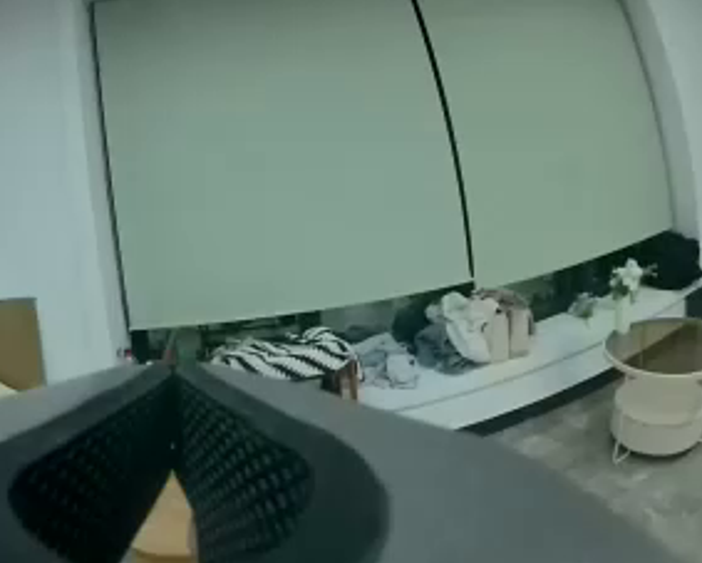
Check if pixel (489, 254) is closer to camera than pixel (224, 85). True or false?
False.

Please tell me the depth of pixel (155, 80) as seen from the camera. [meters]
It's roughly 1.5 meters from the lens.

Where along the depth axis is pixel (40, 18), counting from the camera in meters?
Close to 1.1 meters.

Does pixel (360, 338) sit beyond the 5 meters mark from the camera? True or false?
False.

how far away is pixel (378, 157) from pixel (40, 18)
[meters]
Roughly 1.9 meters in a straight line.

Quick one: depth of pixel (378, 157) in meters?
Pixel (378, 157) sits about 1.9 meters away.

